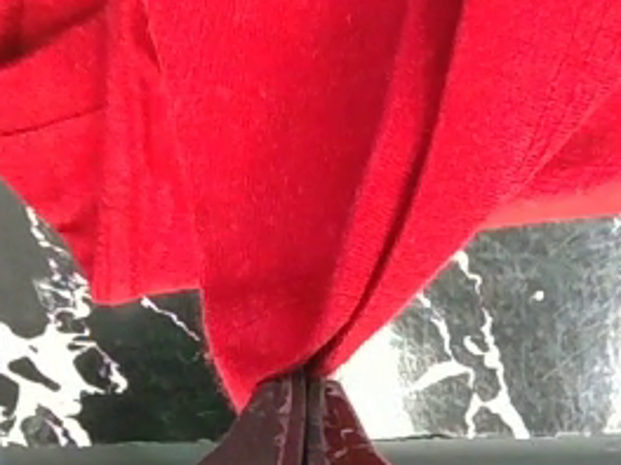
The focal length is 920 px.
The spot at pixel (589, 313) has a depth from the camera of 237 mm.
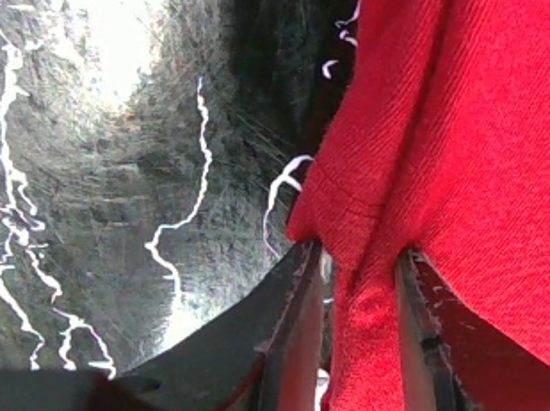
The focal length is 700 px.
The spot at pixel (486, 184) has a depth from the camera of 127 mm.
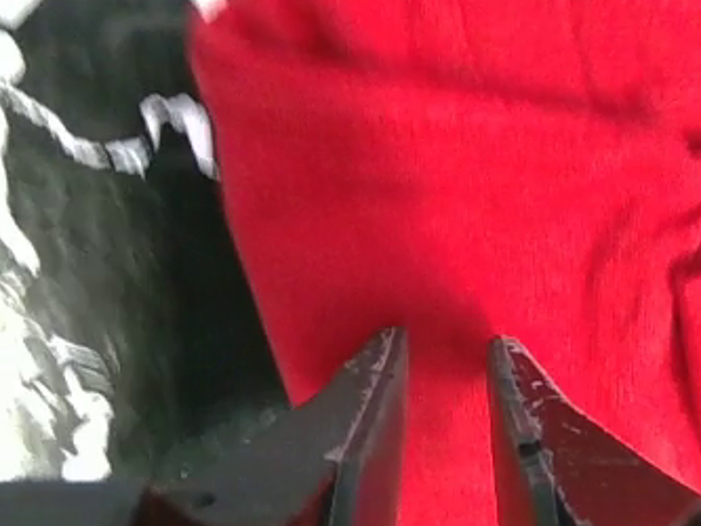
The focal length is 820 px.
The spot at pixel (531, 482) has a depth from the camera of 86 mm.
